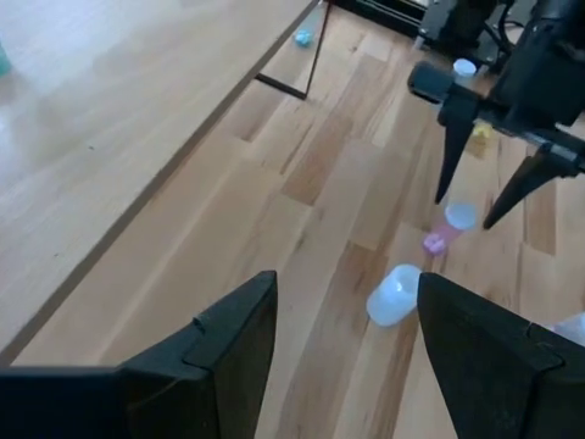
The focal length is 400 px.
The nearer to the camera, of the surface at 407,421 and the surface at 248,203, is the surface at 407,421.
The surface at 200,178 has a depth from the camera of 40 cm.
The z-distance from the camera to the surface at 406,218 is 41 cm.
